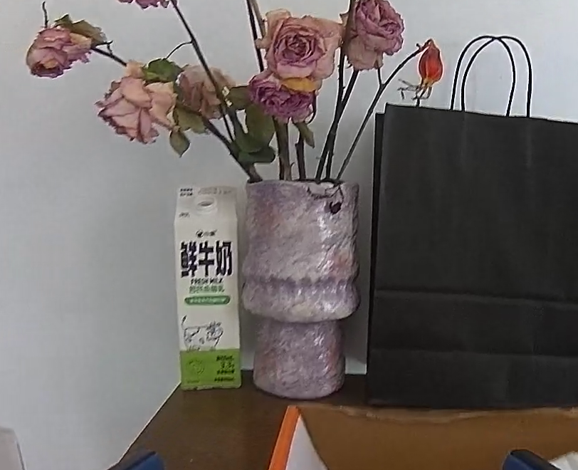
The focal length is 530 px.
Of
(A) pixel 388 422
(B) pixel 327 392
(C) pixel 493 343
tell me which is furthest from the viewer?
(B) pixel 327 392

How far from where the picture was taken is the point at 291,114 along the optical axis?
1.595 ft

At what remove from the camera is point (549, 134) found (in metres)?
0.519

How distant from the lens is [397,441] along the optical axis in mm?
390

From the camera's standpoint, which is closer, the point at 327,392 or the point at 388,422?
the point at 388,422

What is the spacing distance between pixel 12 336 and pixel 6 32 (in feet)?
1.559

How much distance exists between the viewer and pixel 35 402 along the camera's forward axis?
0.757 meters

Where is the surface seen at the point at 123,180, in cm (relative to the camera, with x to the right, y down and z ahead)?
(-22.4, -7.9, 69.9)

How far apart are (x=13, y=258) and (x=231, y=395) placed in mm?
414

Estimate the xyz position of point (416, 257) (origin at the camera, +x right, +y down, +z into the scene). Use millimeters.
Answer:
(133, 22, 550)

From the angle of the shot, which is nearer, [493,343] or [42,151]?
[493,343]

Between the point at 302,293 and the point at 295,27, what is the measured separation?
0.268 metres

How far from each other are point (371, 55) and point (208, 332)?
35.0 centimetres

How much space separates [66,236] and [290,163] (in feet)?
1.210

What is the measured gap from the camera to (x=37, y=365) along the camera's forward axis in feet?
2.459

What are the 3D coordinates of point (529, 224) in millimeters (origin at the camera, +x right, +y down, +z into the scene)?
(256, -17, 529)

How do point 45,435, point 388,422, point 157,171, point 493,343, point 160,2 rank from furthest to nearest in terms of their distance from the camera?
1. point 45,435
2. point 157,171
3. point 493,343
4. point 160,2
5. point 388,422

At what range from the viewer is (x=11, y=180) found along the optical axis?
724 millimetres

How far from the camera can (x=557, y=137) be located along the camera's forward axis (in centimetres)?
51.6

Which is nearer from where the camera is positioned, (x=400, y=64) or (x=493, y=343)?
(x=493, y=343)

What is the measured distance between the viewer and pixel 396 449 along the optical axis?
0.391 meters

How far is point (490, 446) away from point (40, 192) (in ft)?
2.188

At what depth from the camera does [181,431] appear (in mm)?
497
